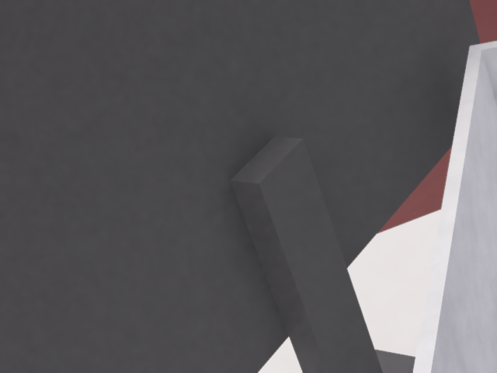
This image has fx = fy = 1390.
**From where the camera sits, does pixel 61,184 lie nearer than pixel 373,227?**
yes

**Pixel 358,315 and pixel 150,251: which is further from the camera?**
pixel 358,315

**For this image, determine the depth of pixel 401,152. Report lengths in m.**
around 1.099 meters

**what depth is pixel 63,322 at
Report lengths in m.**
around 0.828 meters

